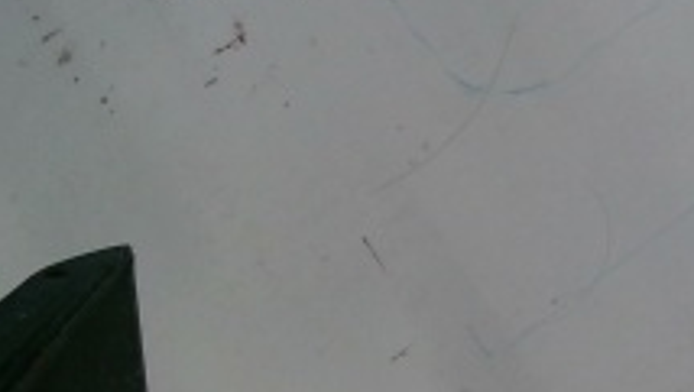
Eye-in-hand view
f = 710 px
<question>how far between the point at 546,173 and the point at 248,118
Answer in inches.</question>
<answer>4.6 inches.</answer>
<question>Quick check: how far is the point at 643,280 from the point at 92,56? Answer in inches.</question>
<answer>9.0 inches.</answer>
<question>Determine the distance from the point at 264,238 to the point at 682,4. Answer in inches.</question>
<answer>7.4 inches.</answer>
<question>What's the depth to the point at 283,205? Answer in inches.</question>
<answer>10.7 inches.</answer>
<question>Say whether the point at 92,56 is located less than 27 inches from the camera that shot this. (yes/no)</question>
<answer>Yes.</answer>
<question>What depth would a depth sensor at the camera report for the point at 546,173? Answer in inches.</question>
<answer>10.6 inches.</answer>
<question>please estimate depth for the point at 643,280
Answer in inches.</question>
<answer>10.4 inches.</answer>
